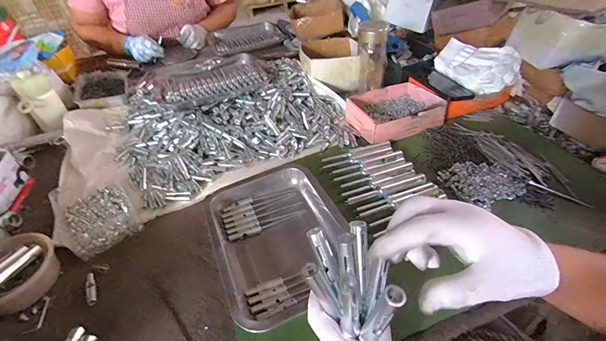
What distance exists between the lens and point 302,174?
55.7 centimetres

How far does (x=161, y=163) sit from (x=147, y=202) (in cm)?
9.3

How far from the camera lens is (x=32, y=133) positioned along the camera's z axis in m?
0.715

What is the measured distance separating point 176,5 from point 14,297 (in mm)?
977

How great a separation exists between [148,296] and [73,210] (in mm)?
237

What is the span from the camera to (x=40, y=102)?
2.289ft

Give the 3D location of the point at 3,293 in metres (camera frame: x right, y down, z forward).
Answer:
(-0.402, 0.165, 0.420)

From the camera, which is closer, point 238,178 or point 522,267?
point 522,267

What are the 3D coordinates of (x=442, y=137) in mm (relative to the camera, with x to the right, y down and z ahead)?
(285, -66, 637)

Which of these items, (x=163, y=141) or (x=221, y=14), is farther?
(x=221, y=14)

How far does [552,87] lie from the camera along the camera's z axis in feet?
2.109

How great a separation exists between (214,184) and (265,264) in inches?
8.15

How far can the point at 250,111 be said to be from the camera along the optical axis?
27.51 inches

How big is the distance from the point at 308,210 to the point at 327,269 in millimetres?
197

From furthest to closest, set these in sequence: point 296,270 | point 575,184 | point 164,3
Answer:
point 164,3, point 575,184, point 296,270

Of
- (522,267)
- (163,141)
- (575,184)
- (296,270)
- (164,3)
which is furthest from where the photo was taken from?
(164,3)

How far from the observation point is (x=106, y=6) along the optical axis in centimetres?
102.3

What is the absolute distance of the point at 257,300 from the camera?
16.06 inches

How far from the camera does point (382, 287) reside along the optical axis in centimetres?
30.1

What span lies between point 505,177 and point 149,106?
76.4cm

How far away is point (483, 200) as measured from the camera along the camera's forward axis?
0.516 m

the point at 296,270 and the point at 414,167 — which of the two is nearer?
the point at 296,270

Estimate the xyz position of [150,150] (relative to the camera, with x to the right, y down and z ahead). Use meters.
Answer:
(-0.319, -0.042, 0.653)
